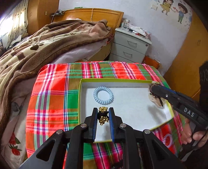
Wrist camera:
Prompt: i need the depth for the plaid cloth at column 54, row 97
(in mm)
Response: 184

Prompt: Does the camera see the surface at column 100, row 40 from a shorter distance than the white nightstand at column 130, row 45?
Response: Yep

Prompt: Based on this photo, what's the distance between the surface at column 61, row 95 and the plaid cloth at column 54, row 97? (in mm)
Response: 22

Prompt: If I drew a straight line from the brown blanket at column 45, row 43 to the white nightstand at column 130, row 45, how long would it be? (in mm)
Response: 809

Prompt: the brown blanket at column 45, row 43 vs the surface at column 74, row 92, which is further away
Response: brown blanket at column 45, row 43

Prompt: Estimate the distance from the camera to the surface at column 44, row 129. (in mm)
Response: 130

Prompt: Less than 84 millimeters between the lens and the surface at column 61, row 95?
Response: Nope

